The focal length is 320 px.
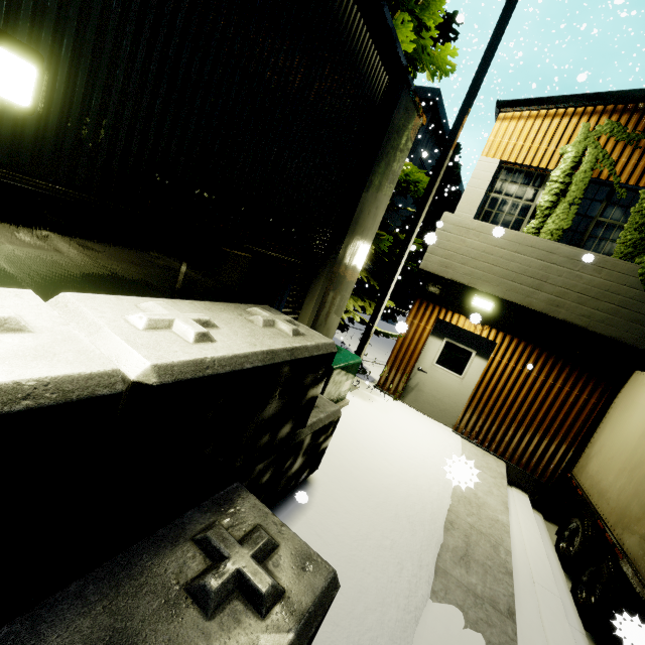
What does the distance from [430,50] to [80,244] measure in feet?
29.8

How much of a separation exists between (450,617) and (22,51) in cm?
531

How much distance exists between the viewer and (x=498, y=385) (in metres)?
7.73

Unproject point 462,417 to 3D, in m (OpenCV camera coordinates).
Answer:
(3.51, 2.39, 8.10)

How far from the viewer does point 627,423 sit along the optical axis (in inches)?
228

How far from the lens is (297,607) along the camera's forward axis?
168 centimetres

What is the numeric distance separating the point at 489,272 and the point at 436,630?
6764 millimetres

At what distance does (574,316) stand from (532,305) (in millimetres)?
800

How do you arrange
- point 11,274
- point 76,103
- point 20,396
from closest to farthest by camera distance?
point 20,396, point 76,103, point 11,274

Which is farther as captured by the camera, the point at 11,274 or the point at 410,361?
the point at 410,361

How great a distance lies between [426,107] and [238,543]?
28.0m

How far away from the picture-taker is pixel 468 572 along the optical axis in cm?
399

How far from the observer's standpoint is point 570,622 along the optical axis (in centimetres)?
433

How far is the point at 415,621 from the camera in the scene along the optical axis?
306 cm

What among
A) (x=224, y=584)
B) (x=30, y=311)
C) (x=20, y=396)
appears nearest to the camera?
(x=20, y=396)

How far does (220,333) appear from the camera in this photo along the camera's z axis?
2.13 m

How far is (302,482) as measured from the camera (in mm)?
4199

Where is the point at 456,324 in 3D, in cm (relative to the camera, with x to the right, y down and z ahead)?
(338, 4, 816)

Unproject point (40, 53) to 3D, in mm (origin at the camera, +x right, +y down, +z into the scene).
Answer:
(-1297, -1236, 1484)

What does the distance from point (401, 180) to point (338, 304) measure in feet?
12.1

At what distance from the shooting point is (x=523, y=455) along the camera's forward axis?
24.6ft

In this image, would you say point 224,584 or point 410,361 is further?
point 410,361
